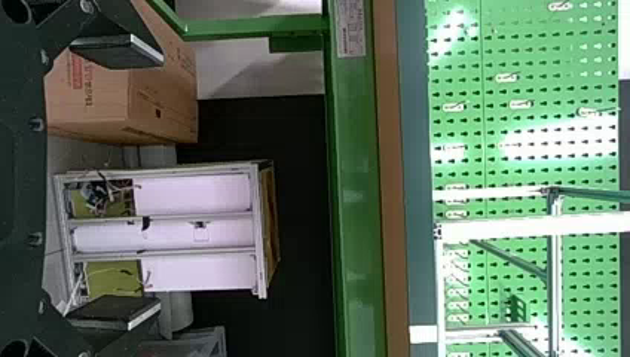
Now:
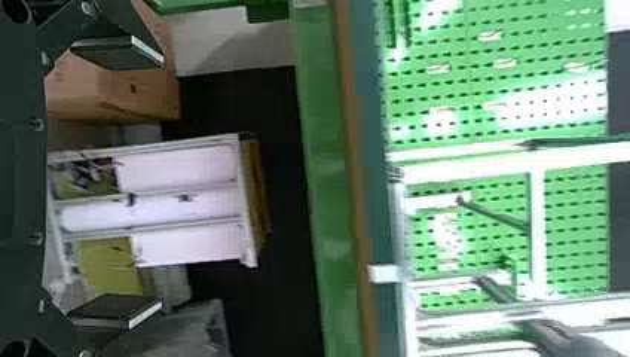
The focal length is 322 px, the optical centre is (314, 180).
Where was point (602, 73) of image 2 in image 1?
[614, 120]
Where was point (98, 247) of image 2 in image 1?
[108, 269]
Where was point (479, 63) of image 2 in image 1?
[494, 103]
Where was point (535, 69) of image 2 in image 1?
[549, 111]
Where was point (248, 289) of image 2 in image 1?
[252, 317]
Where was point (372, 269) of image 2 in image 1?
[412, 330]
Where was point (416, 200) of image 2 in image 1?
hidden
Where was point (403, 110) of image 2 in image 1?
hidden
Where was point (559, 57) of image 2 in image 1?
[572, 101]
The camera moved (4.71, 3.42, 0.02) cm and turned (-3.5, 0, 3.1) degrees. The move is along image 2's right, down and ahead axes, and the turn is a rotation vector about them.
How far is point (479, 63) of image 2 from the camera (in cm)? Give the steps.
Same point in image 1: (494, 103)
Lens distortion: small
With the camera's turn undone = (494, 103) rotated by (3.5, 0, -3.1) degrees = (492, 72)
Parallax in x = 492 − 479 = 13 px
Pixels from centre = 492 − 314 = 178 px
Depth = (focal length × move right − pixels from centre × move ahead) ÷ parallax = (322 × 4.71 − 178 × 0.02) ÷ 13 = (1516.62 − 3.56) ÷ 13 = 1513.06 ÷ 13 = 116.4 cm
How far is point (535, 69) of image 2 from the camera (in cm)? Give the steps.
Same point in image 1: (549, 111)
Lens distortion: small
With the camera's turn undone = (549, 111) rotated by (3.5, 0, -3.1) degrees = (548, 77)
Parallax in x = 548 − 535 = 13 px
Pixels from centre = 548 − 314 = 234 px
Depth = (focal length × move right − pixels from centre × move ahead) ÷ parallax = (322 × 4.71 − 234 × 0.02) ÷ 13 = (1516.62 − 4.68) ÷ 13 = 1511.94 ÷ 13 = 116.3 cm
